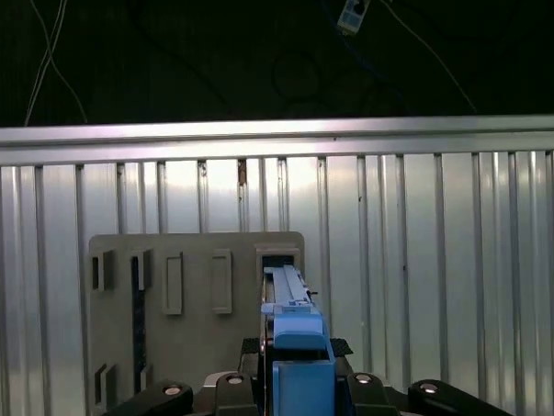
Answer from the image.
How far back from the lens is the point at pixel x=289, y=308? 0.149 m.
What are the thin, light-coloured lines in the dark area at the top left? They look like loose cables or wires.
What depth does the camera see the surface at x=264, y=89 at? 1.199 m.
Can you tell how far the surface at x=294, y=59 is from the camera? 1.204 m.
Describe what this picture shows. A robot gripper holds a blue object in front of a grey plate with slots and raised bars, with a corrugated metal wall behind and loose cables in the dark area above.
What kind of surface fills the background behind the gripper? It is a shiny, ridged metal panel with a dark area above it.
